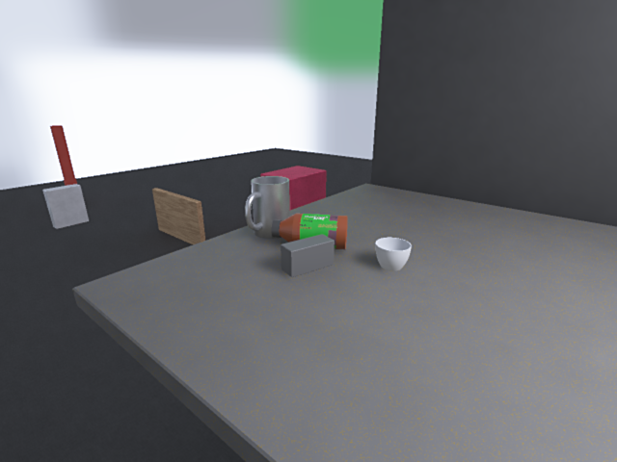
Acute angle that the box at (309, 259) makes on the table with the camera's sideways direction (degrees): 33
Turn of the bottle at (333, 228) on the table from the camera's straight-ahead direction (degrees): 81
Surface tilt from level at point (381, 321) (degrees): 0
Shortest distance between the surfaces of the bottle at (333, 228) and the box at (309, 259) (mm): 15
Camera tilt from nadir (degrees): 69
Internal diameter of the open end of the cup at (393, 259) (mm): 49
